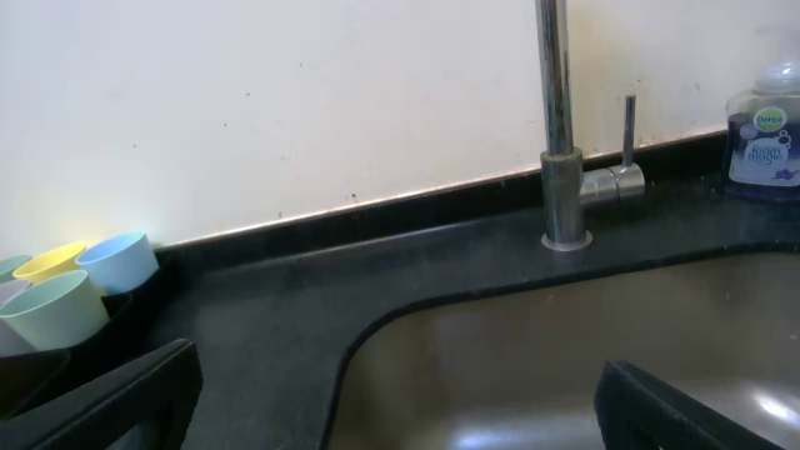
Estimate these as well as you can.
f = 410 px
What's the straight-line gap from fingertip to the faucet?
33.3 cm.
